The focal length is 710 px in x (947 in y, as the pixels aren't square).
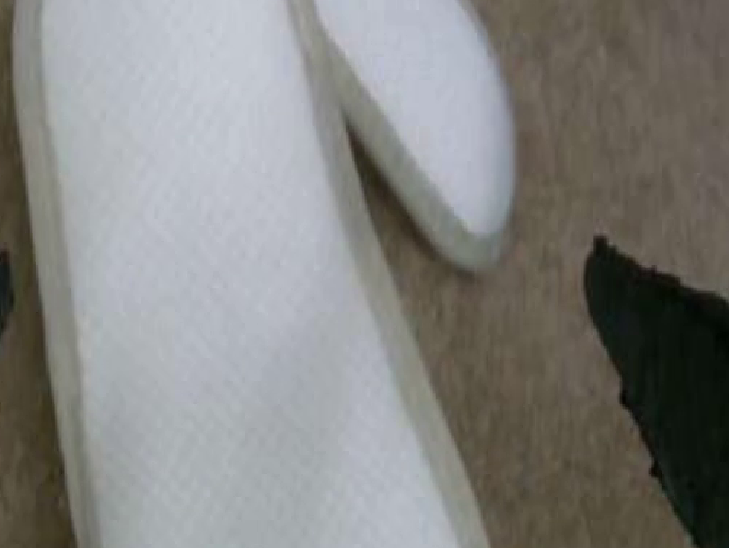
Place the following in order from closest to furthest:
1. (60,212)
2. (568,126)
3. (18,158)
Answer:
(60,212) < (18,158) < (568,126)

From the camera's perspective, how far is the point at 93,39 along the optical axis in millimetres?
171

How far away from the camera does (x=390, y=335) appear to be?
19.9cm

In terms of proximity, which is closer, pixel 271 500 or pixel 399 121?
pixel 271 500

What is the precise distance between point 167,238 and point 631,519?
0.803 feet

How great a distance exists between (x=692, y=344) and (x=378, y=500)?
0.10 meters

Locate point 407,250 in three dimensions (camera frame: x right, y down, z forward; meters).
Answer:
(0.016, -0.007, 0.284)

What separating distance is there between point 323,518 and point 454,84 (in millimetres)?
152

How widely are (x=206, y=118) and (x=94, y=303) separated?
46mm

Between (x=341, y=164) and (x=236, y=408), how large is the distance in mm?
61

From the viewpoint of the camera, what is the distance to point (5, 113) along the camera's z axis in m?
0.20

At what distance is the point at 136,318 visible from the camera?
16.5cm

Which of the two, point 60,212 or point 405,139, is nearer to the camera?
point 60,212

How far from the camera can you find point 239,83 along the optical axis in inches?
7.23

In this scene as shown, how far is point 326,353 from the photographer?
18.5cm

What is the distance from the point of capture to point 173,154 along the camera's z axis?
173mm

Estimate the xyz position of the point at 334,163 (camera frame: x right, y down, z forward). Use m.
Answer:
(-0.009, -0.023, 0.198)

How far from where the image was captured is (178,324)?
0.17 meters

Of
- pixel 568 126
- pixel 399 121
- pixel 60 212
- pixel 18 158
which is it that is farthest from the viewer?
pixel 568 126

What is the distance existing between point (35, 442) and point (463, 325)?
0.17 metres

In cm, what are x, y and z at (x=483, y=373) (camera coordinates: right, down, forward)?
(4.6, 3.0, 29.6)

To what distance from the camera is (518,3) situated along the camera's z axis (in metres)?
0.36
